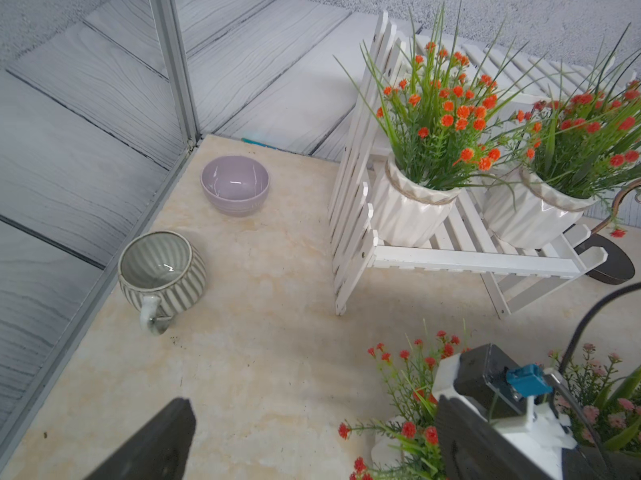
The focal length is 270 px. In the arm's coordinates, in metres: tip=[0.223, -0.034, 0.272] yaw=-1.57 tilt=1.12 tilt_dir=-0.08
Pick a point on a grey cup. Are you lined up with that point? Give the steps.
Grey cup: pixel (161, 266)
Spot straight below the gripper: (268, 447)
Offset right in the picture ≈ -0.171 m
Offset up in the picture ≈ 0.200 m
Picture right, in the arm's axes = (cos(yaw), sin(yaw)) = (cos(-1.57), sin(-1.57)) = (0.001, -1.000)
Picture up, in the arm's axes = (-sin(yaw), cos(yaw)) = (1.000, 0.001)
Move = offset right × picture right + offset up × picture up = -0.171 × (0.001, -1.000) + 0.200 × (1.000, 0.001) = (0.200, 0.171) m
New position = tip + move = (0.223, -0.034) + (0.200, 0.171) = (0.423, 0.137) m
Distance to move = √(0.200² + 0.171²) = 0.263 m
Lined up (within 0.02 m)? 0.263 ≥ 0.02, so no
